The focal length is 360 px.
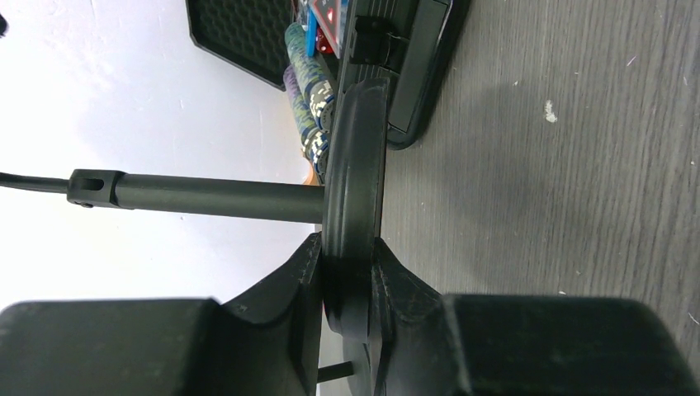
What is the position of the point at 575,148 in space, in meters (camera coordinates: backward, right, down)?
(-0.151, 0.097, -0.022)

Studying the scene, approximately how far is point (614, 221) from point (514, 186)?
0.175ft

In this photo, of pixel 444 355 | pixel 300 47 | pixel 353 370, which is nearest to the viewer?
pixel 444 355

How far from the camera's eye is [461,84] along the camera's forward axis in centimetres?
22.3

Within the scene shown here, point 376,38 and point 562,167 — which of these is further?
point 376,38

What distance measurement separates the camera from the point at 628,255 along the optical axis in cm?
13.4

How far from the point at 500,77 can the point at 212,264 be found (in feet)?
1.99

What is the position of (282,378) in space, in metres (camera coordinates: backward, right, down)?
(-0.061, -0.012, 0.031)

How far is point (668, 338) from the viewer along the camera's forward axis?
0.03 metres

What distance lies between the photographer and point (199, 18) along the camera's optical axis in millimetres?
540

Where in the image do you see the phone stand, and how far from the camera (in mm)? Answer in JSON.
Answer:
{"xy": [355, 165], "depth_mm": 111}

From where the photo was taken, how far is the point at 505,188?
0.19m

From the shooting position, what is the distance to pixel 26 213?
1.825 feet

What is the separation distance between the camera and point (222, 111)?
2.012ft

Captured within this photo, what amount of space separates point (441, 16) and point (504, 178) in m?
0.10

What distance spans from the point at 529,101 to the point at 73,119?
64.8cm

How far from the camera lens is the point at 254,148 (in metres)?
0.64

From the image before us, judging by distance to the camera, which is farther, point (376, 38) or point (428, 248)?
point (428, 248)
